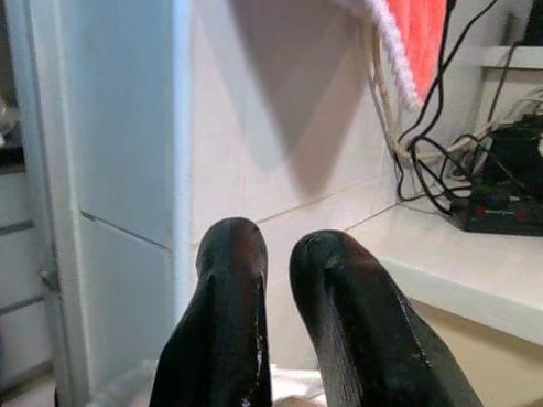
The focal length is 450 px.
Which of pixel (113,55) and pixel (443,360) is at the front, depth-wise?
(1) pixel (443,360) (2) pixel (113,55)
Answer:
(1)
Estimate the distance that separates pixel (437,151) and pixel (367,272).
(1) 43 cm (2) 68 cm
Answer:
(2)
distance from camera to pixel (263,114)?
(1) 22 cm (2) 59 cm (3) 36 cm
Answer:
(3)
